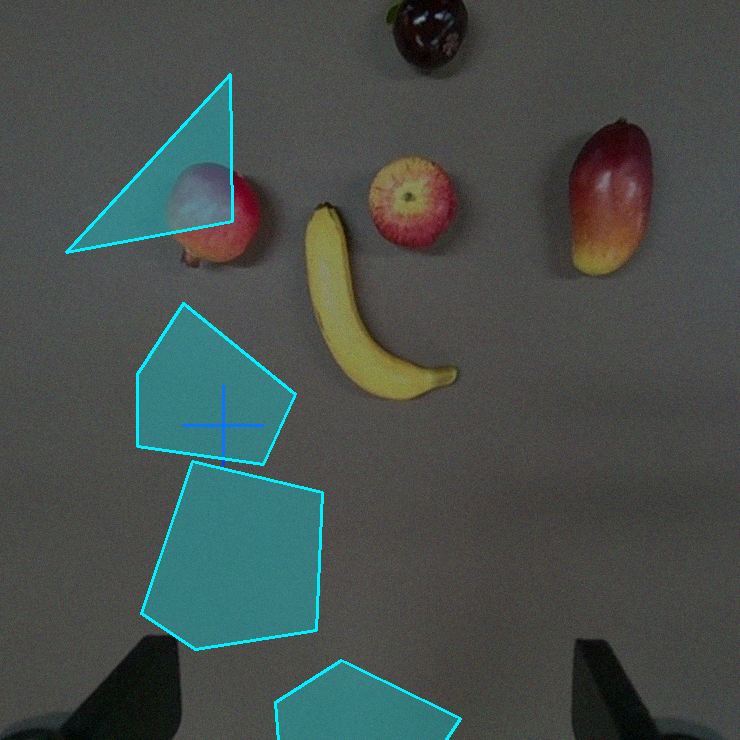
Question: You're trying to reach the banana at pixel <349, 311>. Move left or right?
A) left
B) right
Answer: A

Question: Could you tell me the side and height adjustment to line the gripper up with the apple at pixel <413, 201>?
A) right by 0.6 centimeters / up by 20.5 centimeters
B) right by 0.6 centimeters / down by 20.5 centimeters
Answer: A

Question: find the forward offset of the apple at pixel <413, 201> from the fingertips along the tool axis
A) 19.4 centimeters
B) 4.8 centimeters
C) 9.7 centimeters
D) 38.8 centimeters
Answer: D

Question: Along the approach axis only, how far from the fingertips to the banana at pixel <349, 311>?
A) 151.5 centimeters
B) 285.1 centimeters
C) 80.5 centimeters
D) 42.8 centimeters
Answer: D

